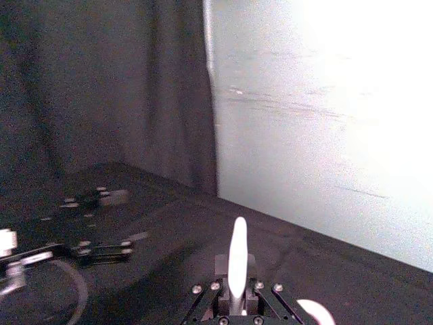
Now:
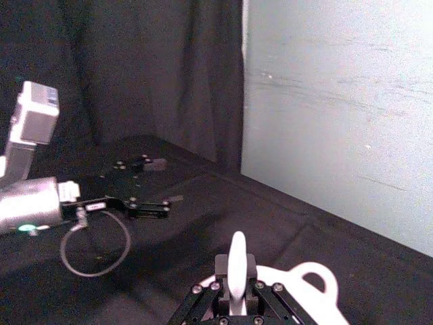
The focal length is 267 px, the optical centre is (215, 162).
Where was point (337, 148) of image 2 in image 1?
[313, 160]
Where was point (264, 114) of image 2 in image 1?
[236, 131]
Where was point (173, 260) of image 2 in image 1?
[143, 309]
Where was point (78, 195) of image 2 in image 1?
[14, 246]
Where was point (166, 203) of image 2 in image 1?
[126, 243]
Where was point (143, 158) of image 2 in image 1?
[98, 192]
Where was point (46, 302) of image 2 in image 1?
out of view
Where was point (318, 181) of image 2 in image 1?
[298, 195]
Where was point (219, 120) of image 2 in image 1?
[190, 140]
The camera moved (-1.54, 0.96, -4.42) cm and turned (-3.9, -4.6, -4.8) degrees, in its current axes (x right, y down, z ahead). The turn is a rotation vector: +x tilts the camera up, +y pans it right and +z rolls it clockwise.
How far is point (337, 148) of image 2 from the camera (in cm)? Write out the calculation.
Match in image 1: (313, 160)
Lens distortion: small
With the camera's turn undone = (313, 160) rotated by (3.9, 4.6, 4.8) degrees = (339, 151)
Disparity in y = 151 - 148 = 3 px, too small to triangulate
Estimated depth: about 75.5 cm
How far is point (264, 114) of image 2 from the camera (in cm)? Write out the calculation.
Match in image 1: (236, 131)
Lens distortion: small
With the camera's turn undone = (236, 131) rotated by (3.9, 4.6, 4.8) degrees = (261, 115)
Disparity in x = 261 - 264 = -3 px, too small to triangulate
Estimated depth: about 88.6 cm
